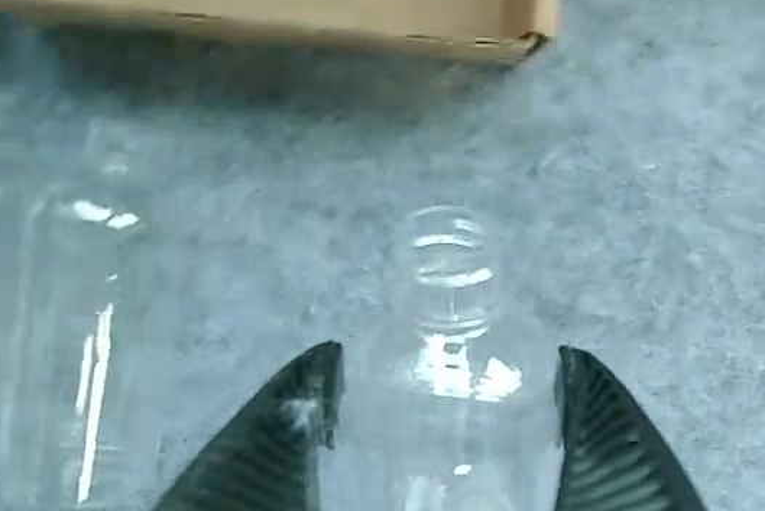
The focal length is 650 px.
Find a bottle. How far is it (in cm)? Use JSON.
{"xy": [78, 439], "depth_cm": 21.4}
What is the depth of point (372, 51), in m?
0.205
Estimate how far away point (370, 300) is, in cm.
21.4
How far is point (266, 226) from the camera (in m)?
0.210
